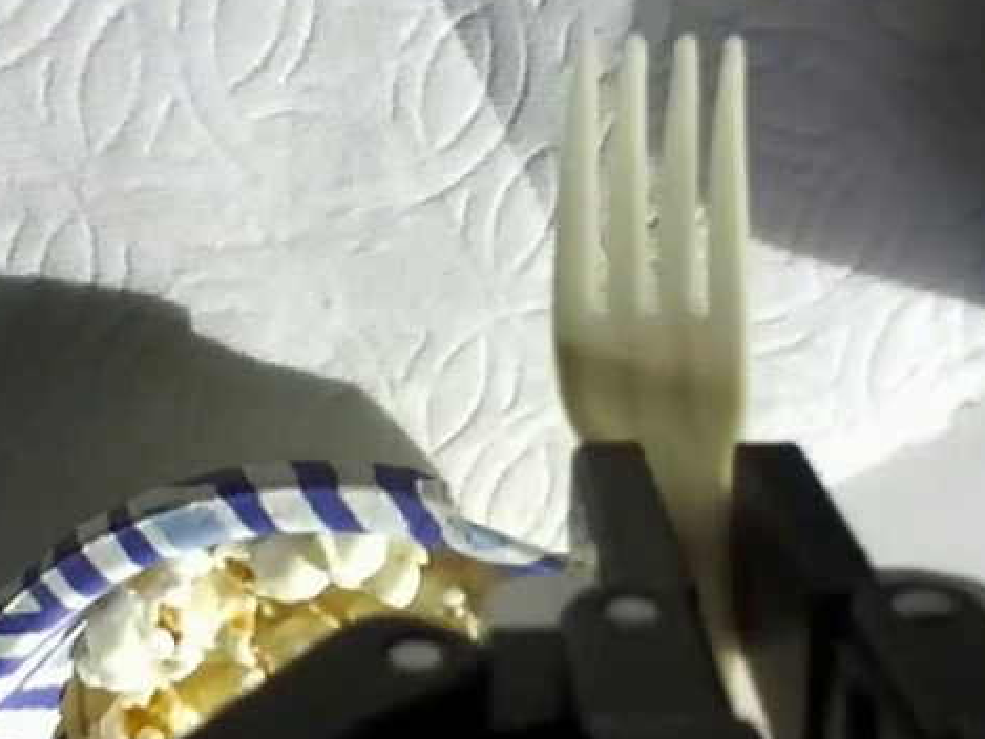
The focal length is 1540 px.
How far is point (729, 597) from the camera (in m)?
0.166
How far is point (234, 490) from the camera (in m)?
0.255
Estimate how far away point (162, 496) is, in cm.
25.7
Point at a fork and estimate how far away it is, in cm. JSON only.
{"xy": [647, 303], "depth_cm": 18.8}
